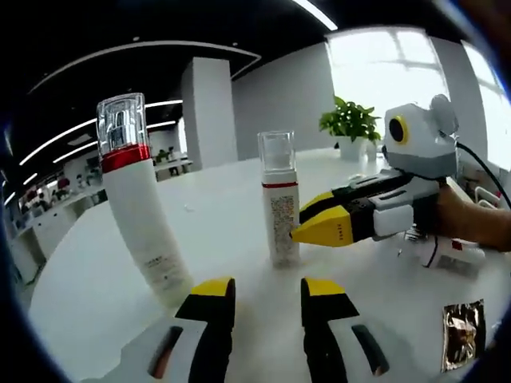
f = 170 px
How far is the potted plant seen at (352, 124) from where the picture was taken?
About 748 mm.
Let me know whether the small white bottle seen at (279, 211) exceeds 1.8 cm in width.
Yes.
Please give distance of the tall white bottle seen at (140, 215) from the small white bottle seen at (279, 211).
About 103 mm.
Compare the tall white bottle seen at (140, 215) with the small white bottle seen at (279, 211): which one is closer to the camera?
The tall white bottle.
